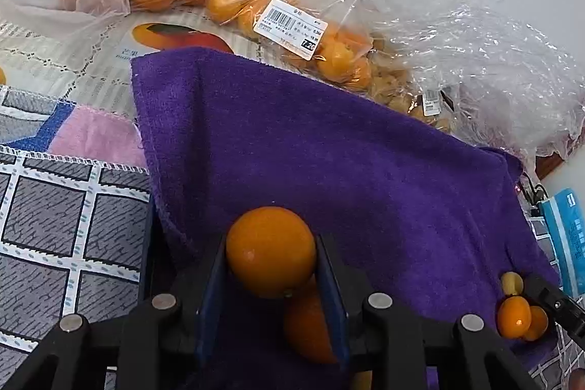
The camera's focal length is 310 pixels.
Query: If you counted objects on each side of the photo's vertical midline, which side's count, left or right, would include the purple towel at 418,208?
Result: right
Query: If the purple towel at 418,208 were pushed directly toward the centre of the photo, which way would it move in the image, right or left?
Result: left
